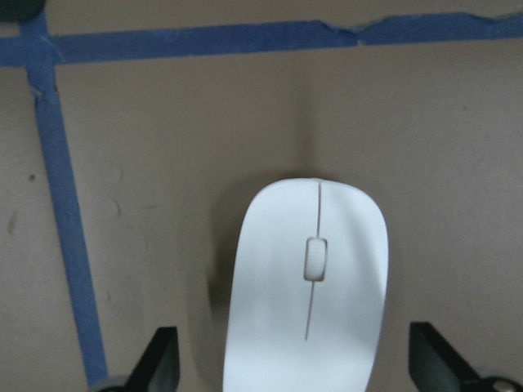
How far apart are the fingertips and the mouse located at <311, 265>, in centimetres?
4.1
